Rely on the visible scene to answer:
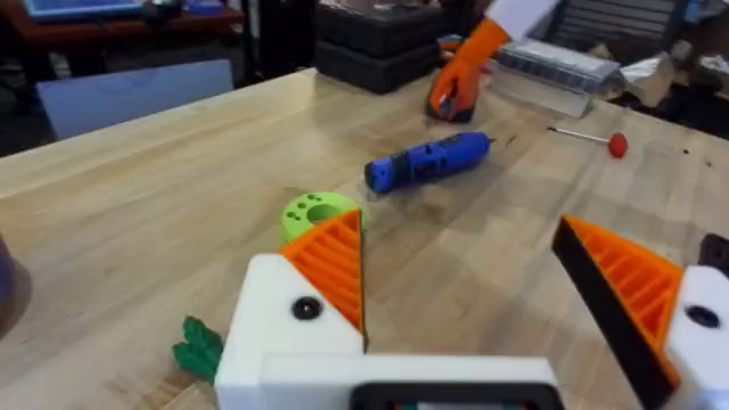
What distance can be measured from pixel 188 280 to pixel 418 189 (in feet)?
0.957

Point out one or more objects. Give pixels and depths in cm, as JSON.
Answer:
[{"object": "vegetable", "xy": [199, 344], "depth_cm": 29.8}]

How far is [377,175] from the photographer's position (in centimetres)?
49.0

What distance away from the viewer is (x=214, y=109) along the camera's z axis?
25.55 inches

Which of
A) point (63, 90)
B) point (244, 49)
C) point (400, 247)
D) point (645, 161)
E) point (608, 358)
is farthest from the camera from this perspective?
point (244, 49)

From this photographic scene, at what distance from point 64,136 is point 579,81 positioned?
4.926ft

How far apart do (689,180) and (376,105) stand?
1.646 ft

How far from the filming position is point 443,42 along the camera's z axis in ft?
2.930

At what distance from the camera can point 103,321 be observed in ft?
1.093

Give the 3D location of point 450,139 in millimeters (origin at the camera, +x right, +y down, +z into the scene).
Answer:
(120, -94, 559)

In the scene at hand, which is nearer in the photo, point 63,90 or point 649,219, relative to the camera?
point 649,219

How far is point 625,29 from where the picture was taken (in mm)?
1358

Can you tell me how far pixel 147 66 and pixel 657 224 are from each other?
1.605m

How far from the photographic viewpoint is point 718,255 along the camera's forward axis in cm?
46.9

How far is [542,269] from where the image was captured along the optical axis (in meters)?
0.437

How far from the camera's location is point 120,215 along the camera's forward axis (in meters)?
0.433

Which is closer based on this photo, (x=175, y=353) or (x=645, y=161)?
(x=175, y=353)

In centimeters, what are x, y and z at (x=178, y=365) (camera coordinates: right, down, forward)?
(-13.8, 11.7, 31.2)
